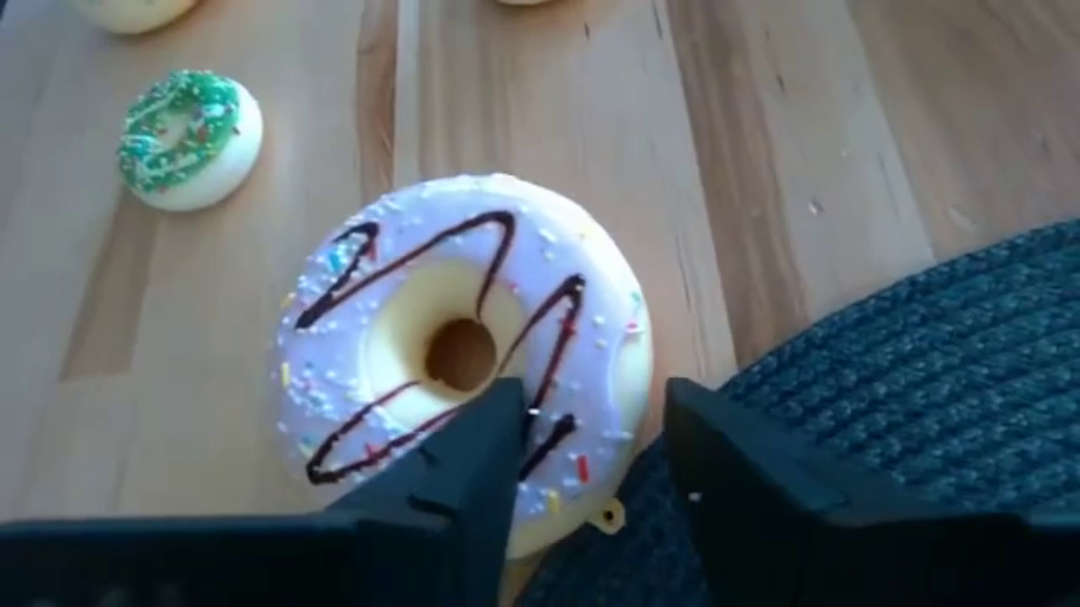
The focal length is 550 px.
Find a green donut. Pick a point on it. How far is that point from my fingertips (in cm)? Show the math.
Where the fingertips would meet: pixel (600, 399), depth: about 10.9 cm
Green donut: pixel (196, 95), depth: about 17.7 cm
Ahead = object depth - fingertip depth = 17.7 - 10.9 = 6.8 cm
Right of the fingertips: about -12.5 cm
Down from the fingertips: about -8.7 cm
Total distance = sqrt(ahead^2 + right^2 + down^2) = sqrt(6.8^2 + (-12.5)^2 + (-8.7)^2) = 16.7 cm
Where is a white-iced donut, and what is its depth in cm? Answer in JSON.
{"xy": [469, 250], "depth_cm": 10.4}
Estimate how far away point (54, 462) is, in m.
0.168
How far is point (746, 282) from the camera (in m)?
0.122
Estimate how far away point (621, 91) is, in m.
0.148
